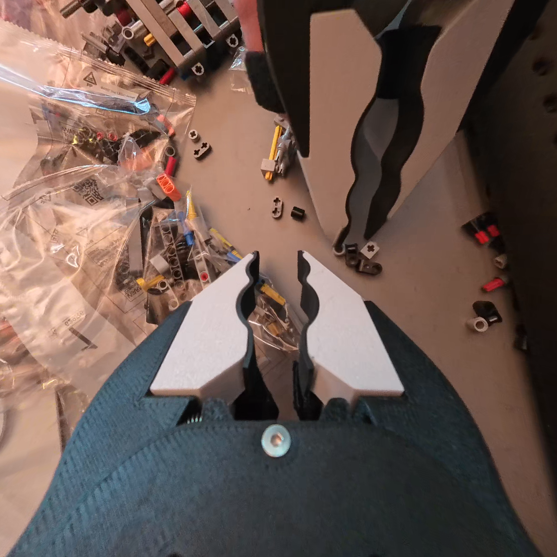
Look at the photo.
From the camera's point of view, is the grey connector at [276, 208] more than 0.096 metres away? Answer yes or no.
yes
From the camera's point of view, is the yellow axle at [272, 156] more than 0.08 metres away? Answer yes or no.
yes
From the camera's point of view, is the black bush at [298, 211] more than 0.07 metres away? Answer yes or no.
yes
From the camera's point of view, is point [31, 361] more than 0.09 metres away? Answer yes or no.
yes
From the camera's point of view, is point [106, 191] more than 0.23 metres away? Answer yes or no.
no
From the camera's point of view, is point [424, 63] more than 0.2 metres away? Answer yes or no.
no
